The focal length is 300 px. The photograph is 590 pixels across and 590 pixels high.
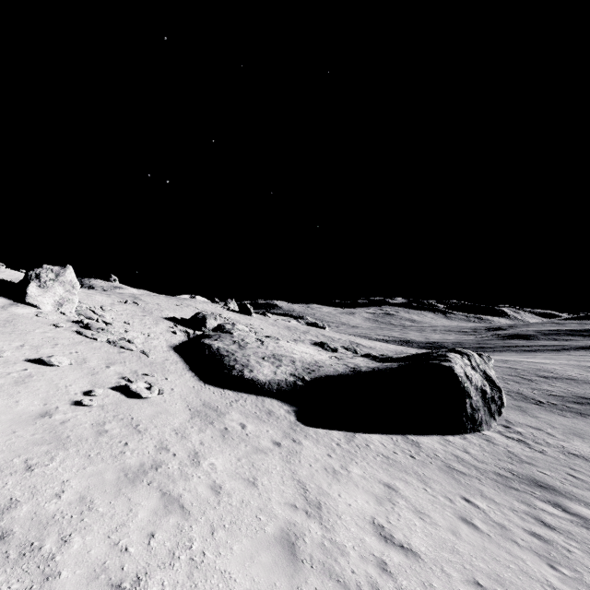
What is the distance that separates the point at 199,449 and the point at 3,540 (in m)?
5.04

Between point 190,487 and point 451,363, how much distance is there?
1831 cm

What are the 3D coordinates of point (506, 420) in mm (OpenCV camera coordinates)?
(16350, 9724, 22797)

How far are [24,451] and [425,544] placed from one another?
1005cm

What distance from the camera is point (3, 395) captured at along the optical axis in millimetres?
9391

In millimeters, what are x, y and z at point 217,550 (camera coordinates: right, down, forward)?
(-1473, 4837, 5578)

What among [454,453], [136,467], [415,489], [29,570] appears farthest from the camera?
[454,453]

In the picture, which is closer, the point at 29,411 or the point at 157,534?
the point at 157,534

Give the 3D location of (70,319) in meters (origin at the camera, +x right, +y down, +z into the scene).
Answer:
(-14.78, 1.61, 19.42)

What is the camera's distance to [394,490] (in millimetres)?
9711

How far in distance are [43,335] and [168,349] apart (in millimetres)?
7497

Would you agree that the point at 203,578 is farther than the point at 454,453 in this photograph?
No

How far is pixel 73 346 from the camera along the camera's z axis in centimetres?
1561

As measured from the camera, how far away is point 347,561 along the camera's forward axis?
6051 millimetres

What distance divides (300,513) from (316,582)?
1988 millimetres

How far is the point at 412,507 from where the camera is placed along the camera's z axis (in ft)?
29.0

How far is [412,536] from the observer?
24.3 feet

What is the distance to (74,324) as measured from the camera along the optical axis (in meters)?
18.9

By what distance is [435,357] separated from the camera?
2200 cm

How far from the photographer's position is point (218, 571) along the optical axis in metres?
5.14

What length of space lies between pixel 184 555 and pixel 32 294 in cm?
2089

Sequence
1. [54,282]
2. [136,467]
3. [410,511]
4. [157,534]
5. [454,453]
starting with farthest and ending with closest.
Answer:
1. [54,282]
2. [454,453]
3. [410,511]
4. [136,467]
5. [157,534]

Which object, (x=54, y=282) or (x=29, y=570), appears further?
(x=54, y=282)
